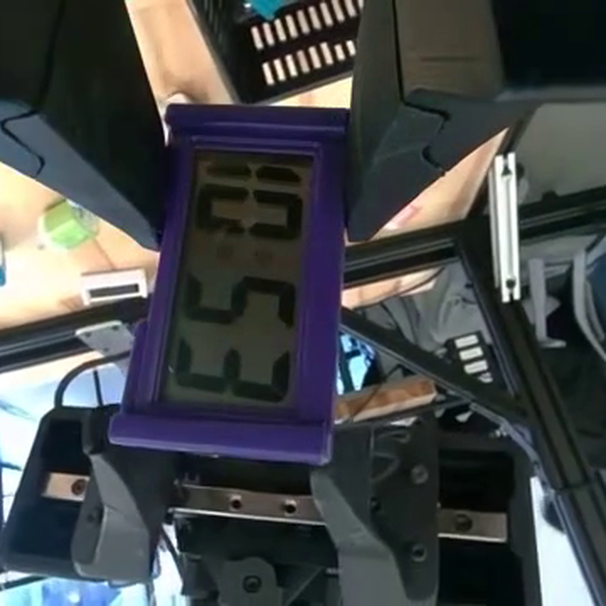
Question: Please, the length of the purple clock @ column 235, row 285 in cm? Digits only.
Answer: 5.9

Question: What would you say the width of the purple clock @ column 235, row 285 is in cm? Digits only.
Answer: 3.1

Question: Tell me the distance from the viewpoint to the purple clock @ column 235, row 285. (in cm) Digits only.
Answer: 9.2

